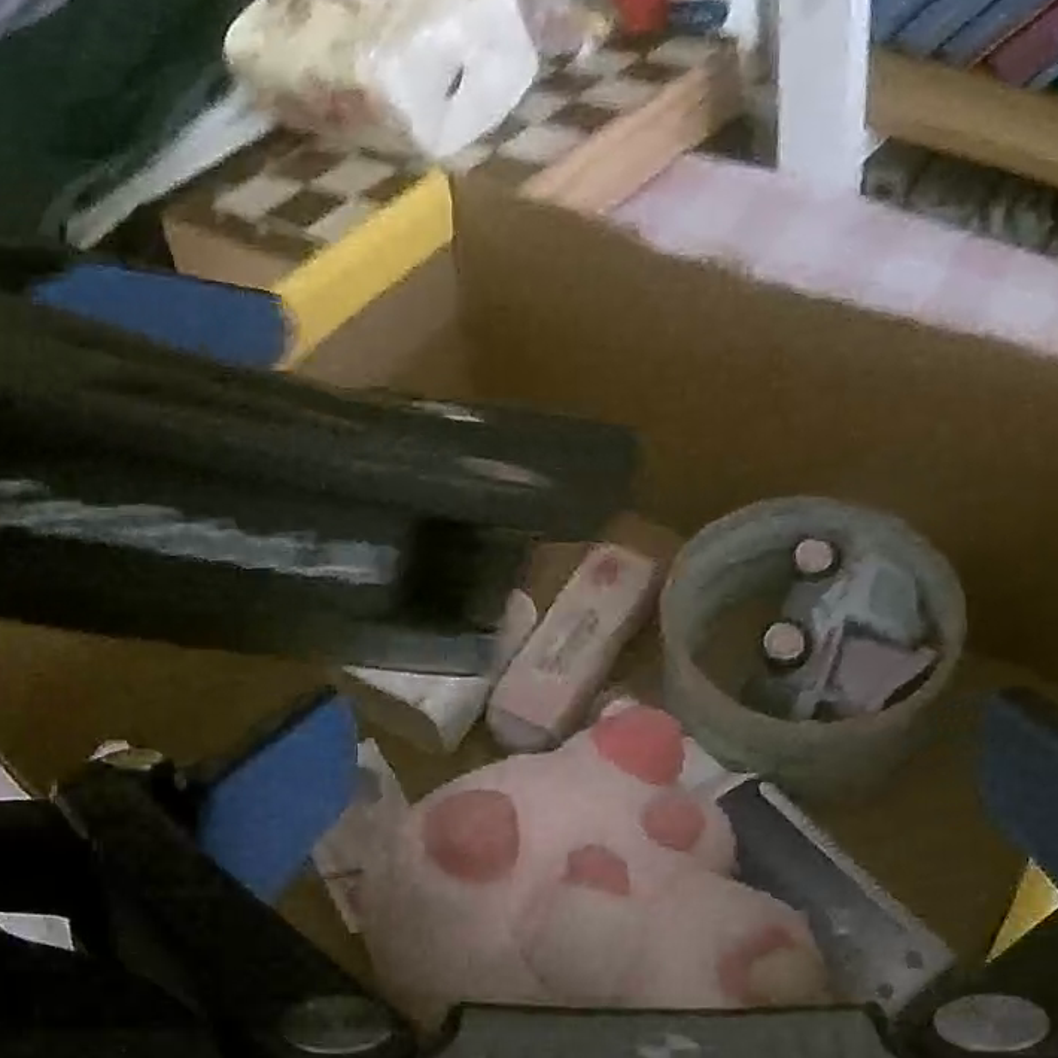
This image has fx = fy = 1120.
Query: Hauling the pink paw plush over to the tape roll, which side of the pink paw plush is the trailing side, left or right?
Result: Left
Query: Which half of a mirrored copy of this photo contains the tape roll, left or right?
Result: Left
